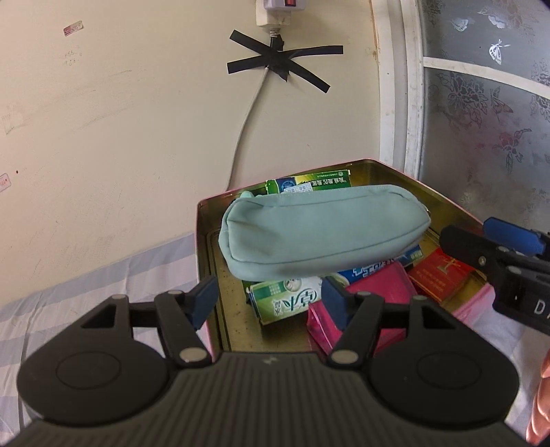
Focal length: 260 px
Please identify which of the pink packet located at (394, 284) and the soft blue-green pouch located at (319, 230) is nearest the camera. pink packet
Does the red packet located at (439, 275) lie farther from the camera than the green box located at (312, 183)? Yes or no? no
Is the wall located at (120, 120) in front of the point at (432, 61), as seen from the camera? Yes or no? yes
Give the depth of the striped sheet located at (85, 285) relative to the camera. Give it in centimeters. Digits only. 33.8
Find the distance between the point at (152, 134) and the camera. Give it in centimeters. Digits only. 33.7
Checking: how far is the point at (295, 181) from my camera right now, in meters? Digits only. 0.363
